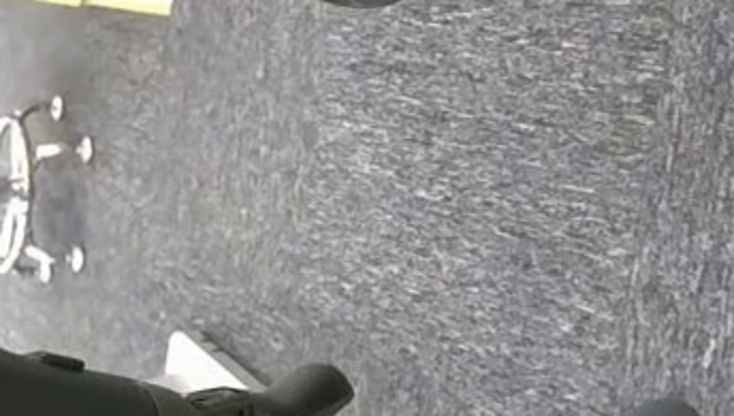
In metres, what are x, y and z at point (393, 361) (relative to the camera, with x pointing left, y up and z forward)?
(-0.032, -0.165, 0.989)

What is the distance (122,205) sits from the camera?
1.660 metres

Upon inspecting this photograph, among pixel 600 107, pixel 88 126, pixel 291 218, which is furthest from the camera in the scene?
pixel 88 126

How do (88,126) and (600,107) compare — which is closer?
(600,107)

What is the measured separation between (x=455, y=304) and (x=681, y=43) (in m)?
0.347

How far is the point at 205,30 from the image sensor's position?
1.381 meters

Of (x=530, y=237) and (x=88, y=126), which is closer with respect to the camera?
(x=530, y=237)

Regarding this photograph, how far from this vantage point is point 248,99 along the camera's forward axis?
4.158 ft

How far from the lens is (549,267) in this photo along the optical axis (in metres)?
0.799

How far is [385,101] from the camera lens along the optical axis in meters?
1.004

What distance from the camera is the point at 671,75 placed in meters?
0.693

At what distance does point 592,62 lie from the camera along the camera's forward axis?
0.760m

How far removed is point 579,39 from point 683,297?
23.8 cm

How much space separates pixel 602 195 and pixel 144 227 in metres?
0.997

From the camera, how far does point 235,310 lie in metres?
1.292

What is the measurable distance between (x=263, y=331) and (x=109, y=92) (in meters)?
0.702

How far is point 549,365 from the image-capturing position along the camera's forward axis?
0.797m

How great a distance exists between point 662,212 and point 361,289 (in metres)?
0.424

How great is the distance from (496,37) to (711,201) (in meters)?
0.286

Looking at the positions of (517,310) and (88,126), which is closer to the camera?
(517,310)

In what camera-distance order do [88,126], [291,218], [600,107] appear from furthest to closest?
[88,126]
[291,218]
[600,107]

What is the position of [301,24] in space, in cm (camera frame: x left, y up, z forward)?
(7.7, 22.9, 115.3)

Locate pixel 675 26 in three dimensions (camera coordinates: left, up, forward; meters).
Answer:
(-0.239, 0.140, 0.691)
